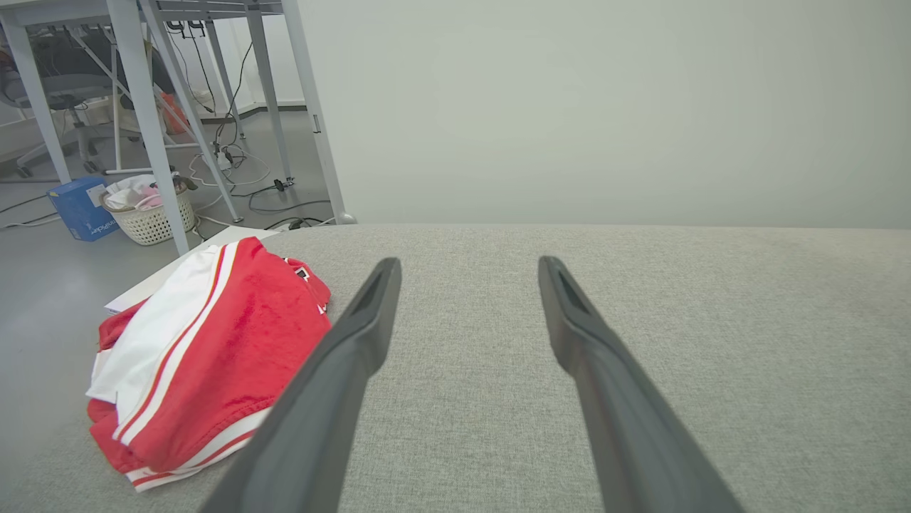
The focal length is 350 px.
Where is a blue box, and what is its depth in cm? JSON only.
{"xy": [90, 221], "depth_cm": 119.6}
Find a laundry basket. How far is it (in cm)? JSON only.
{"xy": [144, 225], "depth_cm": 112.3}
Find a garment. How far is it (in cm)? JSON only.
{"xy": [203, 351], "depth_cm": 22.0}
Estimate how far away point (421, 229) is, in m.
0.47
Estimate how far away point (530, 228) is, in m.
0.46
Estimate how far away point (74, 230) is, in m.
1.21
